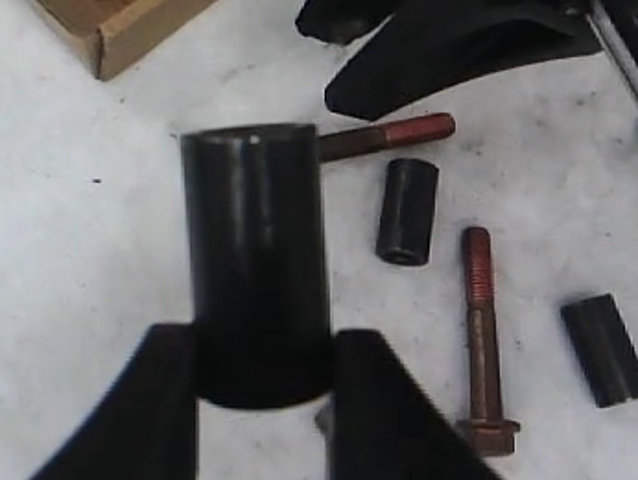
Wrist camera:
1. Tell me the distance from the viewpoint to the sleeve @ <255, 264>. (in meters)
0.110 meters
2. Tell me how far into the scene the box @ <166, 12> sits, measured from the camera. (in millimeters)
295 millimeters
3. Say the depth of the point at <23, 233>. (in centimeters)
29.5 centimeters
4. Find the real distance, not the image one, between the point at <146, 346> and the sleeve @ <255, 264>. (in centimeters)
1.6 centimeters
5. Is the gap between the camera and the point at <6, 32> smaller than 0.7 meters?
yes
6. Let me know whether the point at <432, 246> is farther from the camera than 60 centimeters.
no
